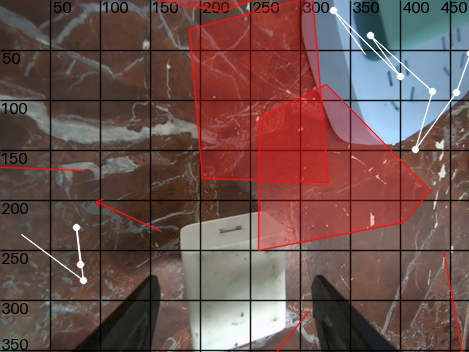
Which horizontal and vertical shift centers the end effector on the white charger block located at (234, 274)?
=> 0.0 centimeters to the left / 0.3 centimeters up.
